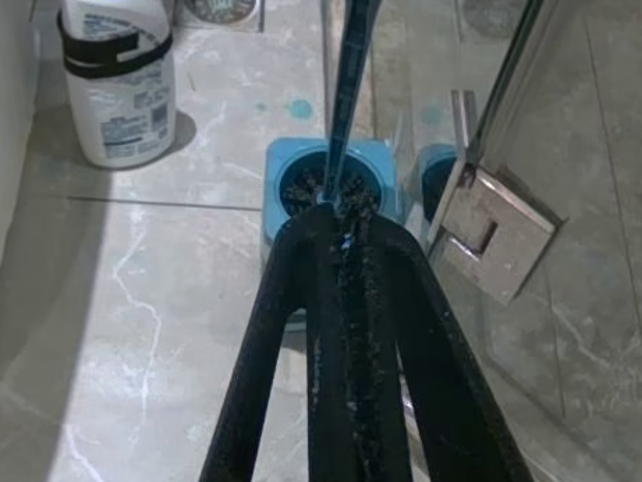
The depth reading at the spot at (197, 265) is 72 centimeters.
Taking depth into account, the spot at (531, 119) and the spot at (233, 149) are 37 centimeters apart.
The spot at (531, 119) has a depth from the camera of 46 centimeters.
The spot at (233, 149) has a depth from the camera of 78 centimeters.
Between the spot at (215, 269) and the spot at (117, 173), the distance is 13 centimeters.
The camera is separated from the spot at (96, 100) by 71 centimeters.
